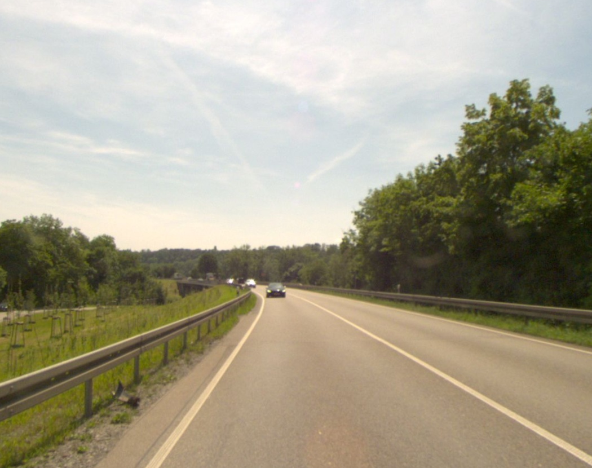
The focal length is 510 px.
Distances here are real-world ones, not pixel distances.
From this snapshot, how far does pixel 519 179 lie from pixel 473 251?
218 inches

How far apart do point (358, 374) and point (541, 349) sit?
17.2 feet

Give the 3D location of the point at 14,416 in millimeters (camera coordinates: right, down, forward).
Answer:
(-2431, 1586, 4277)

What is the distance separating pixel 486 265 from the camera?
2517 cm

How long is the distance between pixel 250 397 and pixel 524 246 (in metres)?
17.8

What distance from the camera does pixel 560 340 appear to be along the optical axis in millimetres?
12534

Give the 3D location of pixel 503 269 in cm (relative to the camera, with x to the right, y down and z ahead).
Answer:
(955, 170, 2361)

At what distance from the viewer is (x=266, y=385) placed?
812cm

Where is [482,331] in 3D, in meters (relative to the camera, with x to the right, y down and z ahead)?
(5.84, 3.07, 15.83)

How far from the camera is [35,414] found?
4.50m

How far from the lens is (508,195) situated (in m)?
22.1

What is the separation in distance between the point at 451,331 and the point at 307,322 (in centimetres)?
618

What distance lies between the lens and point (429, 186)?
3314cm

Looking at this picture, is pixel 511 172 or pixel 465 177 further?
pixel 511 172

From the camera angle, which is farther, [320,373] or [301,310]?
[301,310]

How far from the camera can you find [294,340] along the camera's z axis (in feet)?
46.3

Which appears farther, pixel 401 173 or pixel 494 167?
pixel 401 173

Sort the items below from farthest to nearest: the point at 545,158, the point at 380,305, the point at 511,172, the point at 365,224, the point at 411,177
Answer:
the point at 365,224 > the point at 411,177 > the point at 380,305 > the point at 511,172 > the point at 545,158

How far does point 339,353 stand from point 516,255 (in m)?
13.8

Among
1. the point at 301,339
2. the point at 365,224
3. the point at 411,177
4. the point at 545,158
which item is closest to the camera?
the point at 301,339

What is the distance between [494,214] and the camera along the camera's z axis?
23.2m

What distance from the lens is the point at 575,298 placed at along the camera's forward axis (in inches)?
758

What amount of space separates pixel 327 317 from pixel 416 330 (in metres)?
6.49
